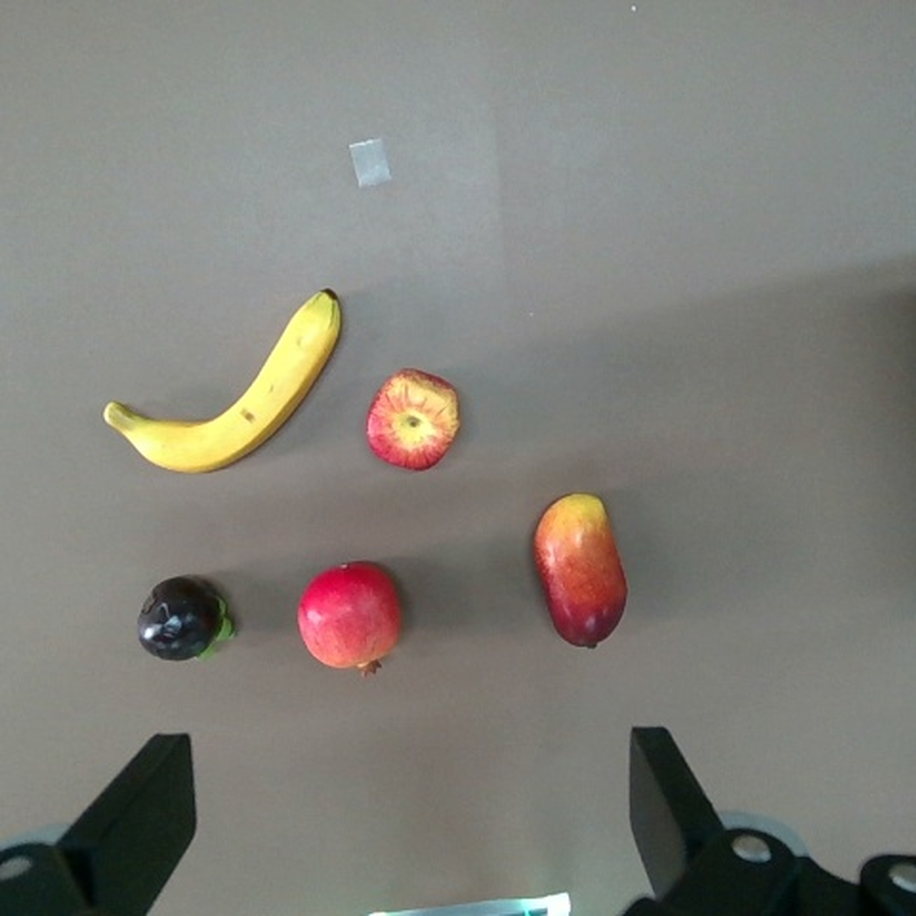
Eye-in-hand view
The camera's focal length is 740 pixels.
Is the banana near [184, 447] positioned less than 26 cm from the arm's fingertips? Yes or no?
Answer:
No
